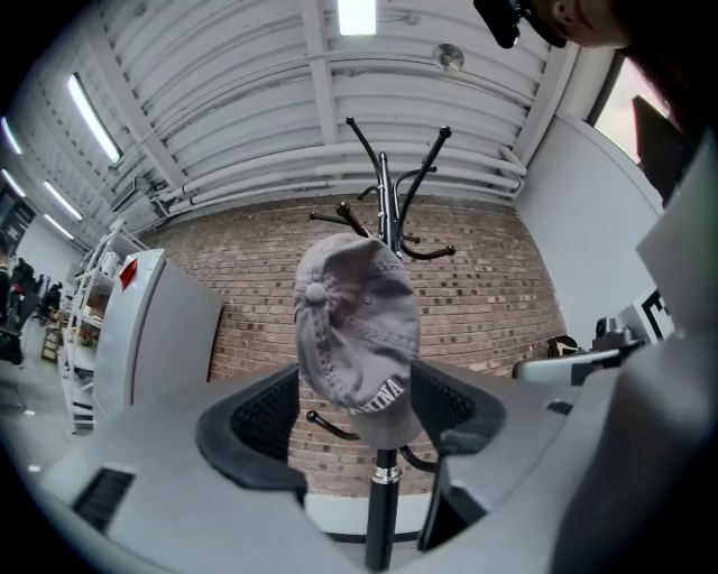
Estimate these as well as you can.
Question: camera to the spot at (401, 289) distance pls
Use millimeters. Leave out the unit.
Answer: 183

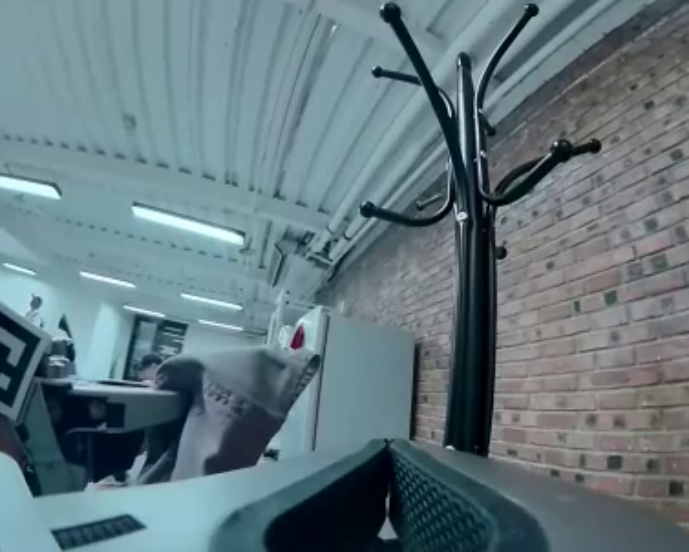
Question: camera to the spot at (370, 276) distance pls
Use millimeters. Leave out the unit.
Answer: 2406

